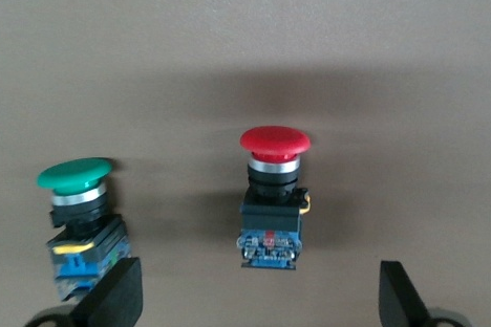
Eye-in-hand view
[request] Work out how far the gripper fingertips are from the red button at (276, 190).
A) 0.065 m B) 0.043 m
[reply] A)
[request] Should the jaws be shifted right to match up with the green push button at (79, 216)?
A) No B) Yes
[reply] A)
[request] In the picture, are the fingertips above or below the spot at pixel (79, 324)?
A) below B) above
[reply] B)
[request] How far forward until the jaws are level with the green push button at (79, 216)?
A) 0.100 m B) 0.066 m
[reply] B)
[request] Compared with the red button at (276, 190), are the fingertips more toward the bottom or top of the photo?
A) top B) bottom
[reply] B)
